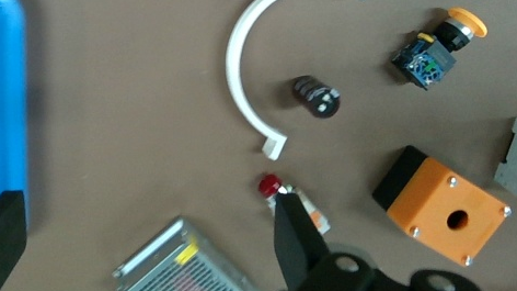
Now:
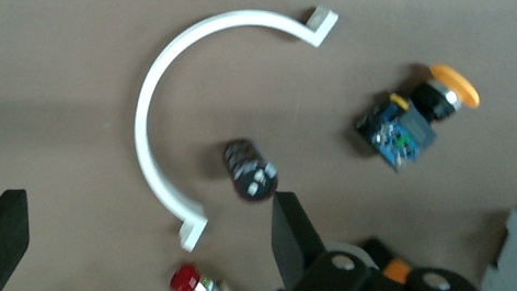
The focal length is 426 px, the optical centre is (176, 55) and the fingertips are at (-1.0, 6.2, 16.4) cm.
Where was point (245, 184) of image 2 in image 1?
[316, 104]
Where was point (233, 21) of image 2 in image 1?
out of view
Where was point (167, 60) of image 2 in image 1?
[250, 21]
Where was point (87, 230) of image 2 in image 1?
[192, 153]
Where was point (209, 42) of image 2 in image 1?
[279, 3]
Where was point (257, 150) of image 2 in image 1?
[321, 82]
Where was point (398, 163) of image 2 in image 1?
[427, 83]
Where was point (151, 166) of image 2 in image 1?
[243, 99]
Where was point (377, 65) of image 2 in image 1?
[407, 11]
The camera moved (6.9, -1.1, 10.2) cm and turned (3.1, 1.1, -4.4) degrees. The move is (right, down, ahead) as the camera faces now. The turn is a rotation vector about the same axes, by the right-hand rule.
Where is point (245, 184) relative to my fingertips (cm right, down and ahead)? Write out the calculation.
In image 1: (316, 104)
Lens distortion: small
Without the rotation = (316, 104) rotated by (-3.1, -1.1, 4.4) degrees = (303, 137)
Shift in x = 303 - 245 = 58 px
Pixels from centre = 303 - 176 = 127 px
Depth = (focal length * move right - pixels from centre * move ahead) / shift = (426 * 6.9 - 127 * 10.2) / 58 = (2939.4 - 1295.4) / 58 = 1644 / 58 = 28.3 cm
Right of the camera = (x - centre x) * depth / focal length = (245 - 176) * 28.3 / 426 = 4.6 cm
Down from the camera = (y - centre y) * depth / focal length = (184 - 55) * 28.3 / 426 = 8.6 cm
Offset = (right, down, depth) - fingertips = (4.6, 8.6, 28.3) - (-1.0, 6.2, 16.4) = (5.6, 2.4, 11.9) cm
Between the fingers? no
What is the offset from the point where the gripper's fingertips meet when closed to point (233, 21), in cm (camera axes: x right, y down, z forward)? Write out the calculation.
In image 1: out of view, so can't triangulate
Estimated depth ~ 28.5 cm
Right of the camera = (x - centre x) * depth / focal length = (233 - 176) * 28.5 / 426 = 3.8 cm
Down from the camera = (y - centre y) * depth / focal length = (21 - 55) * 28.5 / 426 = -2.3 cm
Offset = (right, down, depth) - fingertips = (3.8, -2.3, 28.5) - (-1.0, 6.2, 16.4) = (4.8, -8.5, 12.1) cm
Between the fingers? no
